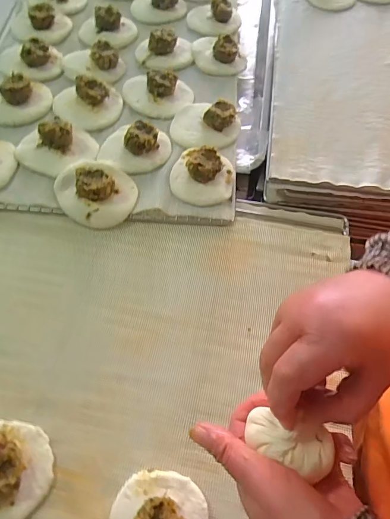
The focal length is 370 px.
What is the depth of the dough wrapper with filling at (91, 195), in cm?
45.1
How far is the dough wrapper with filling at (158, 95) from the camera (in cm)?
53.5
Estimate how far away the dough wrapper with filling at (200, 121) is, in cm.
51.1
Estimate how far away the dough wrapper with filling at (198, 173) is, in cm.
46.4
